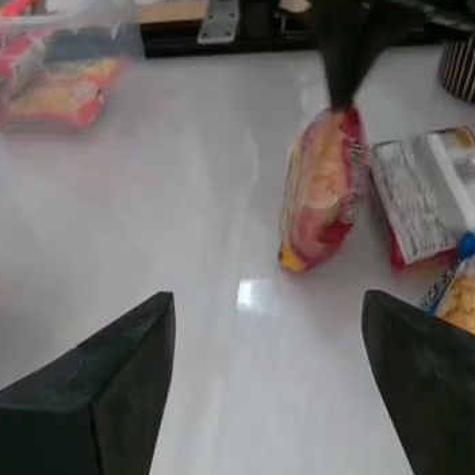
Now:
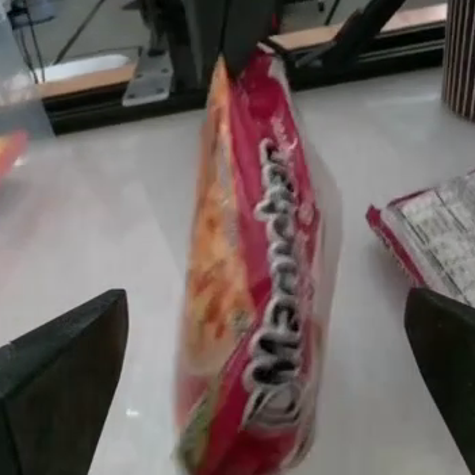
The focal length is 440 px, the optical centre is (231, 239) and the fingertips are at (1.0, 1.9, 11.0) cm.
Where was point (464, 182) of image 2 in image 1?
[419, 139]
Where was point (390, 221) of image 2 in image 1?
[369, 156]
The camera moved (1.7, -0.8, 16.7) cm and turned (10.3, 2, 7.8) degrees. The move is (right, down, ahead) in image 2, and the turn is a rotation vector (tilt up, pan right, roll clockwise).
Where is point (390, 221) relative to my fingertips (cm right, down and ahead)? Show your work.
In image 1: (369, 156)
Lens distortion: small
Corrected for the turn = (369, 156) rotated by (-10.3, -2, -7.8) degrees = (343, 220)
Shift in x = 343 - 390 = -47 px
Pixels from centre = 343 - 231 = 112 px
Depth = (focal length * move right - pixels from centre * move ahead) / shift = (440 * 1.7 - 112 * 16.7) / (-47) = (748 - 1870.4) / (-47) = -1122.4 / (-47) = 23.9 cm
Right of the camera = (x - centre x) * depth / focal length = (390 - 231) * 23.9 / 440 = 8.6 cm
Down from the camera = (y - centre y) * depth / focal length = (221 - 239) * 23.9 / 440 = -1.0 cm
From the fingertips = (right, down, depth) - fingertips = (8.6, -1.0, 23.9) - (1.0, 1.9, 11.0) = (7.6, -2.9, 12.9) cm
If I closed now, would that point be between the fingertips? no
